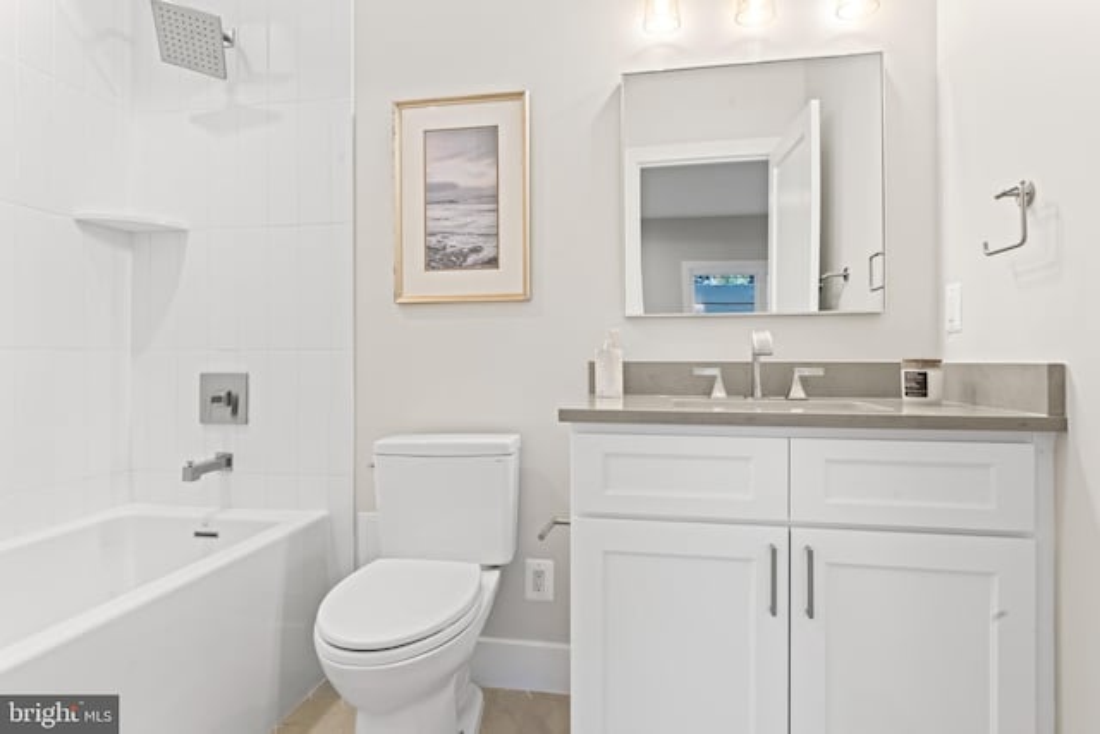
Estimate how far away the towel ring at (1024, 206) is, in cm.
124.5
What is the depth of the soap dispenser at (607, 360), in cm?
173.4
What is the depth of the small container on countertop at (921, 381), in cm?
153.5
